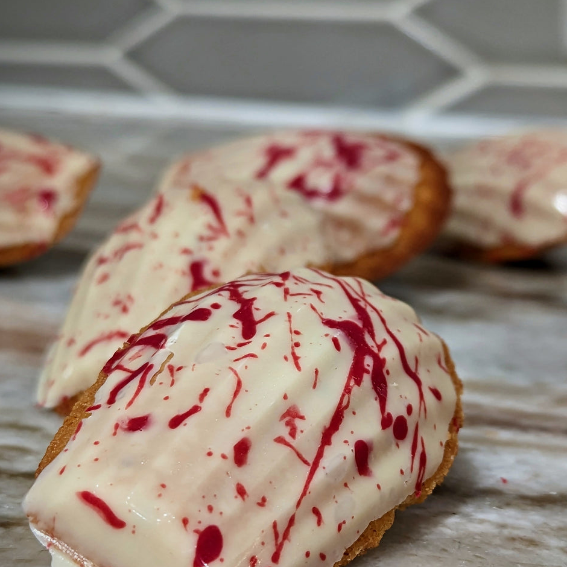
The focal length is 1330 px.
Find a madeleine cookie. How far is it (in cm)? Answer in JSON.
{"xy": [247, 447], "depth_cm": 20.8}
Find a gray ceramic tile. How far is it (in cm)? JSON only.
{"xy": [292, 62], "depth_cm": 44.9}
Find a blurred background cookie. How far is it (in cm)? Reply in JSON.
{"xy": [533, 191], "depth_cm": 32.1}
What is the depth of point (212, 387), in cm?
21.1
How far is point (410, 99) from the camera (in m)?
0.444
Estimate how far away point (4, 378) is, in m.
0.273
